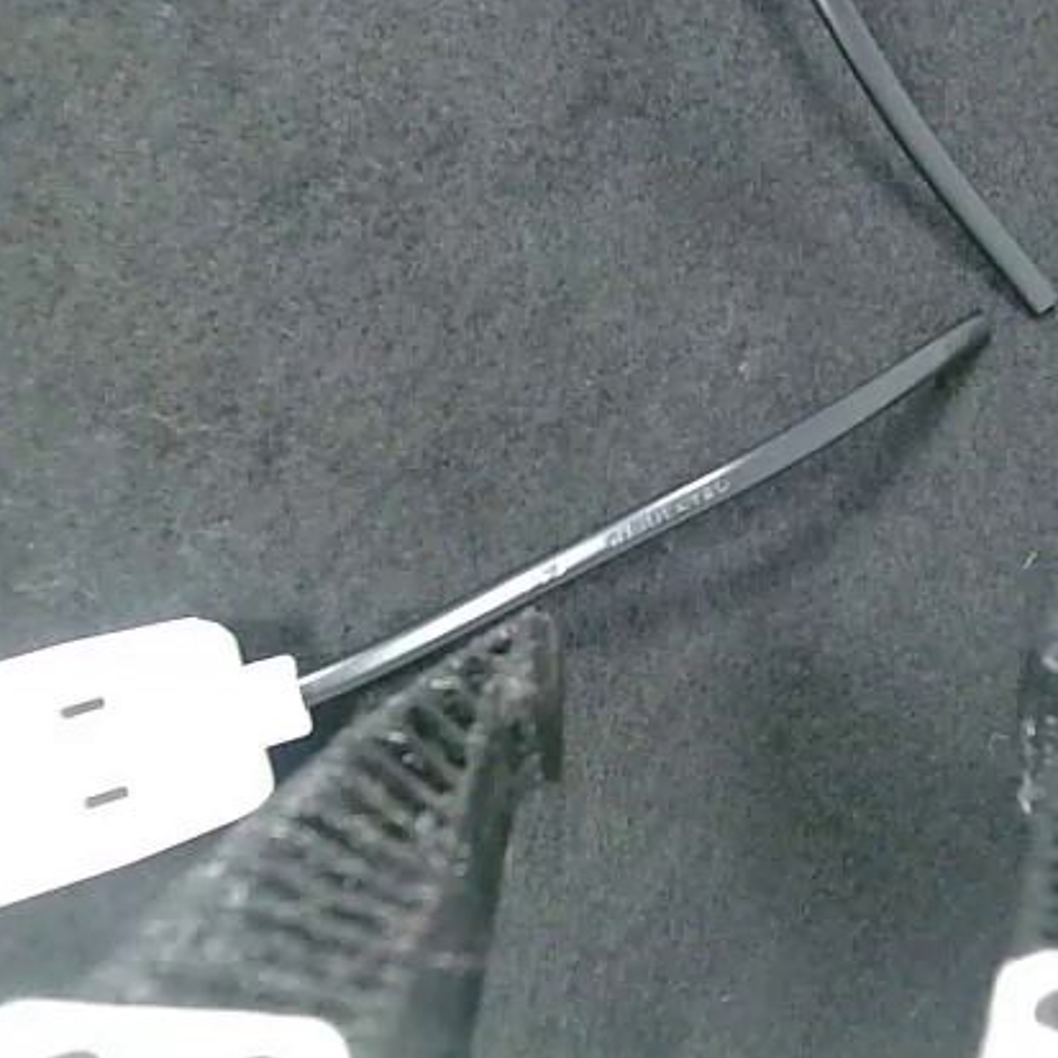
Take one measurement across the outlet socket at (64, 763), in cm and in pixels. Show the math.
Actual size: about 2.9 cm
Endpoints: (34, 655), (96, 874)
Apparent size = sqrt((96 - 34)^2 + (874 - 655)^2) = 228 px
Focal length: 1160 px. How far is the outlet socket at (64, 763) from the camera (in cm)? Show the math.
Distance from the camera = focal length * actual size / apparent size = 1160 * 2.9 / 228 = 14.8 cm
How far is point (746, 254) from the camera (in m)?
0.192
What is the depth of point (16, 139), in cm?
18.2
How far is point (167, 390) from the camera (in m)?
0.178
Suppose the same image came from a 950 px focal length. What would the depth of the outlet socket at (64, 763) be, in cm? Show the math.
Distance from the camera = focal length * actual size / apparent size = 950 * 2.9 / 228 = 12.1 cm
